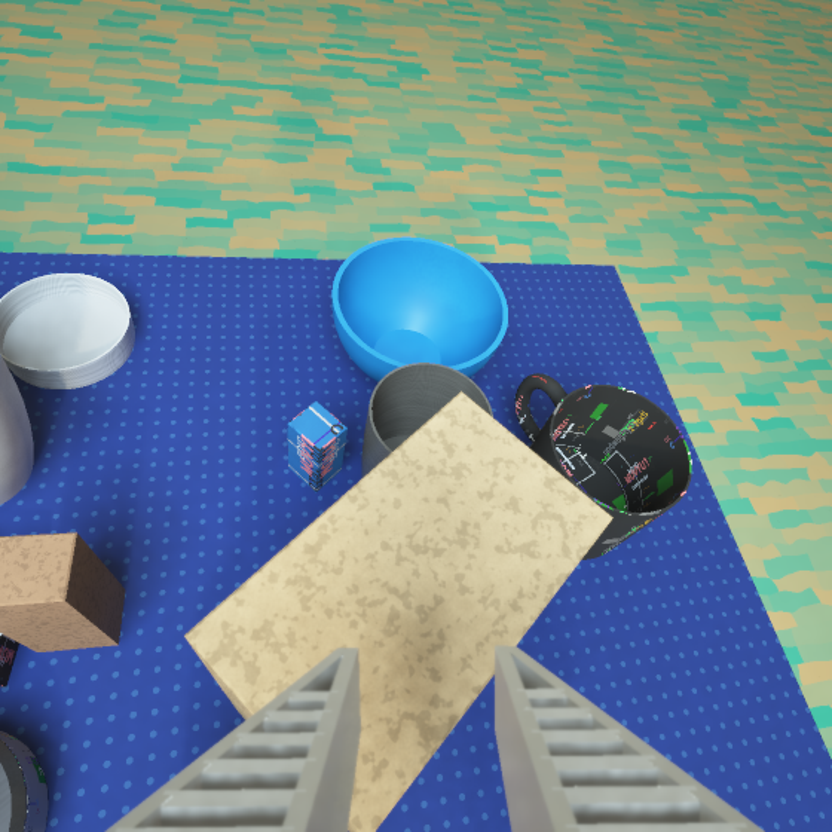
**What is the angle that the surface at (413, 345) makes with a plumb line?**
Around 90 deg.

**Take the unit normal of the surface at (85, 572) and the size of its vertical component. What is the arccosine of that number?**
Around 90 deg.

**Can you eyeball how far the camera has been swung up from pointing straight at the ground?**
Around 33 deg.

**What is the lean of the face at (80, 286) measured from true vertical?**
Around 3 deg.

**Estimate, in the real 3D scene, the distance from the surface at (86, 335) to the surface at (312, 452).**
Around 19.4 centimetres.

